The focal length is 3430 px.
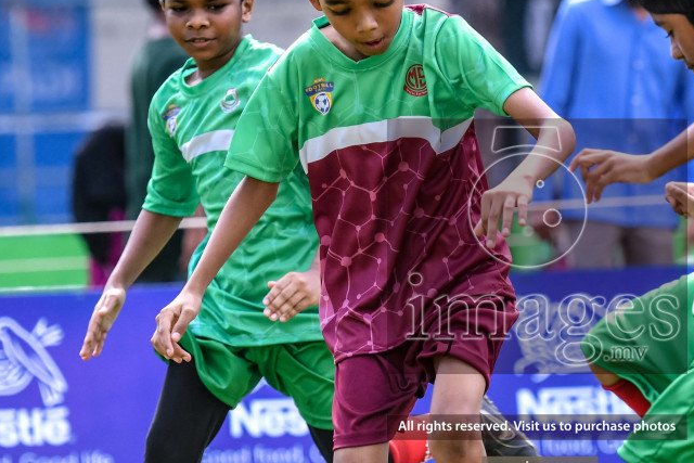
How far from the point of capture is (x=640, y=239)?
15.7m

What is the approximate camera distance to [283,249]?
9431 millimetres

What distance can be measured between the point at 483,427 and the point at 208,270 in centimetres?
81

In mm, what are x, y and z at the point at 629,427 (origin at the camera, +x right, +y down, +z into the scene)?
(798, 555, 9673)

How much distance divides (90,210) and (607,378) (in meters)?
10.4

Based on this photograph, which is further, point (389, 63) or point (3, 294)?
point (3, 294)

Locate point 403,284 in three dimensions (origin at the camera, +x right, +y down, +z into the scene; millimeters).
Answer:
(133, 124, 8027)

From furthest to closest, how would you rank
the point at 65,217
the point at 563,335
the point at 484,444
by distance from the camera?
1. the point at 65,217
2. the point at 563,335
3. the point at 484,444

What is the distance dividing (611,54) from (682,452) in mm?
8341

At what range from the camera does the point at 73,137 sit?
112 ft

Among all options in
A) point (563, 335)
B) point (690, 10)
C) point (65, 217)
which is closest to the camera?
point (690, 10)

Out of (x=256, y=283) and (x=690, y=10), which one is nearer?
(x=690, y=10)

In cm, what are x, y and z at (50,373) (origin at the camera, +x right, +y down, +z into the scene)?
(-133, 64, 1549)

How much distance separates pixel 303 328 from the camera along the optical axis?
30.5ft

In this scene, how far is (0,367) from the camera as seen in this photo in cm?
1549

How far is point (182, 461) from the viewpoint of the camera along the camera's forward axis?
31.0ft

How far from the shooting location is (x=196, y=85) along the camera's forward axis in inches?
383

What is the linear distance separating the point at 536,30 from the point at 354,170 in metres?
27.7

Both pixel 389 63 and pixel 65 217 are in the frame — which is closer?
pixel 389 63

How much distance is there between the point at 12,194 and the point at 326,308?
25065mm

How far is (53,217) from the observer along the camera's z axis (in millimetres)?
33278

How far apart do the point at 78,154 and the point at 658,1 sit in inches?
456

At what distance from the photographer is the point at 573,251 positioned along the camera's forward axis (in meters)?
15.9
